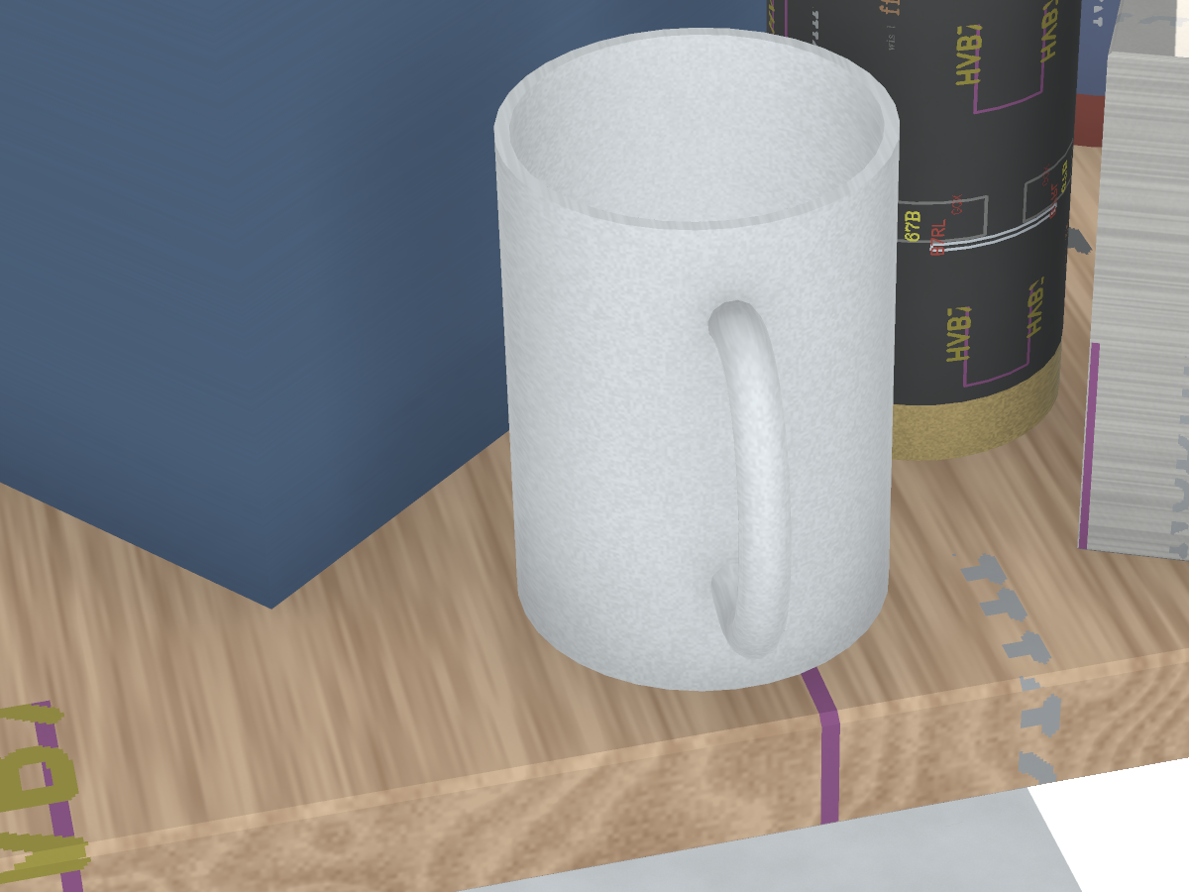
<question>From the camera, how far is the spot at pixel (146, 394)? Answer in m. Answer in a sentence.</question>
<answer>The distance from the camera to the spot at pixel (146, 394) is 0.742m.</answer>
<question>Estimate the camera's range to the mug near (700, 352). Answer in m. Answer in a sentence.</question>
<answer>Looking through the camera, the mug near (700, 352) is about 0.677m away.</answer>
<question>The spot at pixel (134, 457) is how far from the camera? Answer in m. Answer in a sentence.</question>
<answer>In this image, the depth of the spot at pixel (134, 457) is roughly 0.755m.</answer>
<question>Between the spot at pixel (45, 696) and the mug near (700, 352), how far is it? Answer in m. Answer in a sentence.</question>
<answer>The direct distance between the mug near (700, 352) and the spot at pixel (45, 696) works out to 0.159m.</answer>
